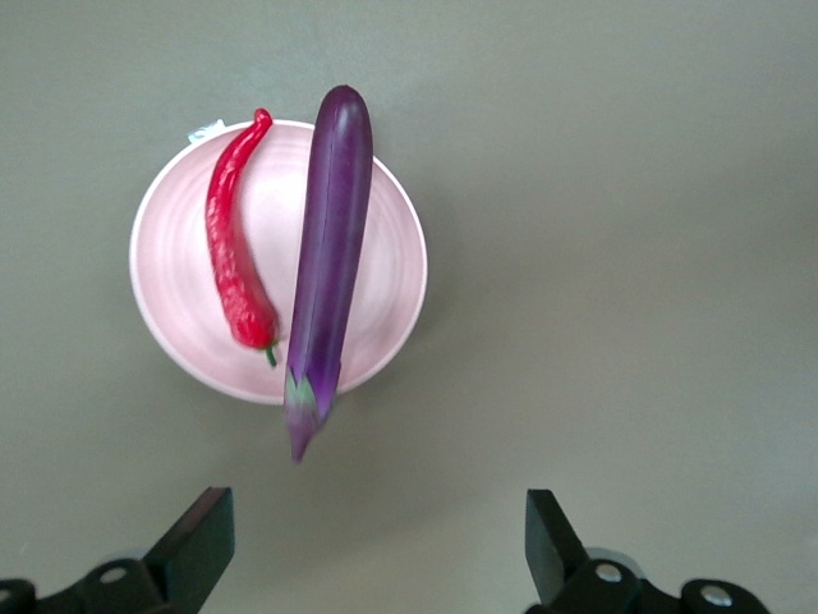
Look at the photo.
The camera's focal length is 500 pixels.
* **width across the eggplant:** 3.7 cm
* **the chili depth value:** 32.4 cm
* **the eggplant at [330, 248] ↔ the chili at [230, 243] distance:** 7.1 cm
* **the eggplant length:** 23.6 cm
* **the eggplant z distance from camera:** 30.6 cm
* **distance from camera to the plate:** 33.9 cm
